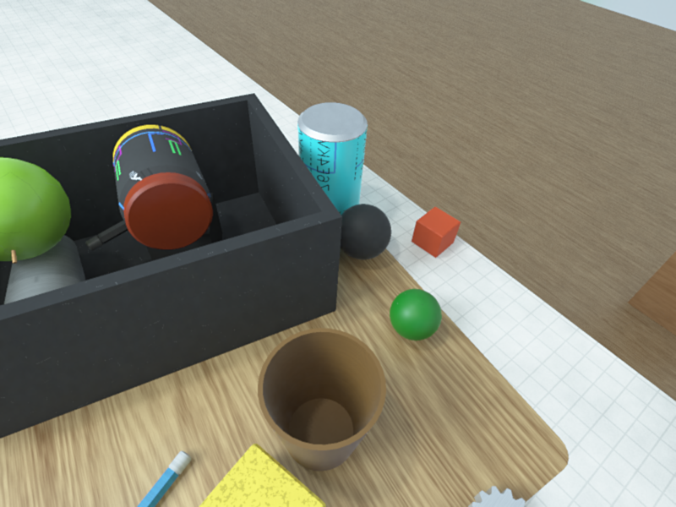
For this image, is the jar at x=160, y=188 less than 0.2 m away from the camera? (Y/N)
N
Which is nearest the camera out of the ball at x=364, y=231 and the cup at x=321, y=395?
The cup, I think.
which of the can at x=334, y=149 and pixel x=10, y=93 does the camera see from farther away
Pixel x=10, y=93 is farther.
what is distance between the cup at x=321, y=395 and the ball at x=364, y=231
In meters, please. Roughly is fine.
~0.15 m
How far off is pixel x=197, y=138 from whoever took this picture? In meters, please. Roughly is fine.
Approximately 0.42 m.
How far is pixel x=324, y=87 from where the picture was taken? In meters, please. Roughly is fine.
About 2.55 m.
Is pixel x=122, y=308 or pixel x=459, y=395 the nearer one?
Pixel x=122, y=308 is closest.
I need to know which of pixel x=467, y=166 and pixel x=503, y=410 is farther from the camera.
Pixel x=467, y=166 is the farther one.
